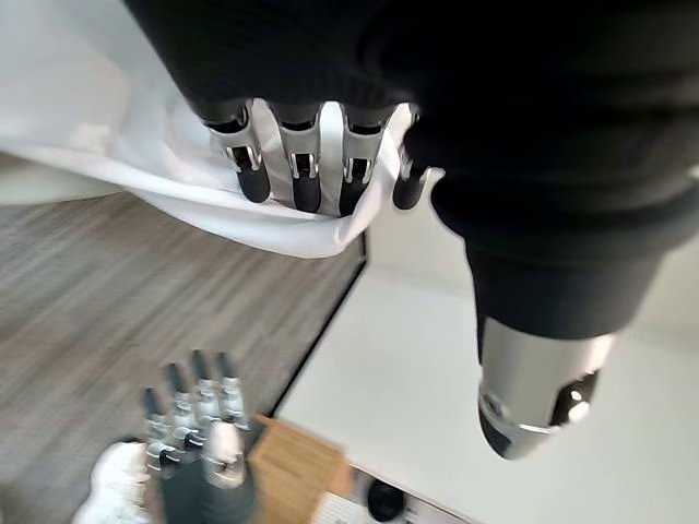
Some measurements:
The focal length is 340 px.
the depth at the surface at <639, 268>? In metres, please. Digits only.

0.070

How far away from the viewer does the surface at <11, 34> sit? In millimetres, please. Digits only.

175

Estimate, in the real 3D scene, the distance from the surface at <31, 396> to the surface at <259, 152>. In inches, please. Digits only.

30.2

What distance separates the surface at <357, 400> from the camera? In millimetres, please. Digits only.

1204

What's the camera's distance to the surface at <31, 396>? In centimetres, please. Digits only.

62.5

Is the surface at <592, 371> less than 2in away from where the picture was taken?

No.

